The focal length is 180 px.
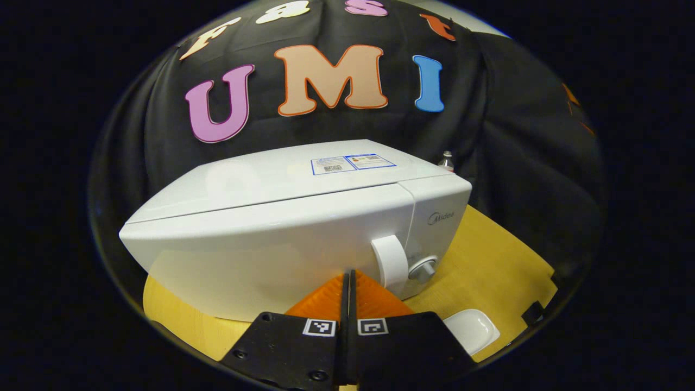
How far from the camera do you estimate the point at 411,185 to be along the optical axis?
0.416 feet

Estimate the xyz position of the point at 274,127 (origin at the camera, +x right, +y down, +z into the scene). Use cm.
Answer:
(-22.8, -25.1, 46.7)

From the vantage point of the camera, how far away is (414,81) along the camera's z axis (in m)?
0.45

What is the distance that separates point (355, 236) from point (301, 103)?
510 mm

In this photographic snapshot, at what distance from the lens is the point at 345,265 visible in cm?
12.5

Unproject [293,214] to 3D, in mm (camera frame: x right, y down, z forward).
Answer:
(-31, 11, 97)

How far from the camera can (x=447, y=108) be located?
51.9 centimetres

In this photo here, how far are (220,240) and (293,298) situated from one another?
0.313 ft

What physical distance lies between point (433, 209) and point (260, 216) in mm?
123

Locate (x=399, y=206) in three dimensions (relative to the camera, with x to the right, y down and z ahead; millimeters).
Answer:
(34, 6, 111)

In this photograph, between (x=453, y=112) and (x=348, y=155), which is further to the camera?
(x=453, y=112)

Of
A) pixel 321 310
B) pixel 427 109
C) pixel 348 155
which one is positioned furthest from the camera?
pixel 427 109

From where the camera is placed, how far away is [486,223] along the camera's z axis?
40.9cm

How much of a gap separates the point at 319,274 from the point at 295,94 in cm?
54.3

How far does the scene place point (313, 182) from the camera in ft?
0.44

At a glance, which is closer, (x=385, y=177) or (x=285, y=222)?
(x=285, y=222)

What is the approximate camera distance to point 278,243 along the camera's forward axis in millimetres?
98

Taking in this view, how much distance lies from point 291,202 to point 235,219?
0.04 m

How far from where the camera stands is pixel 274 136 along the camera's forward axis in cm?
48.2

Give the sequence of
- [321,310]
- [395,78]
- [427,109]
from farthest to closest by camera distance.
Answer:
1. [427,109]
2. [395,78]
3. [321,310]

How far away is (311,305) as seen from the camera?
0.09 m

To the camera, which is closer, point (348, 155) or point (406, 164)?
point (406, 164)

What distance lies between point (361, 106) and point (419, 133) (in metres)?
0.25
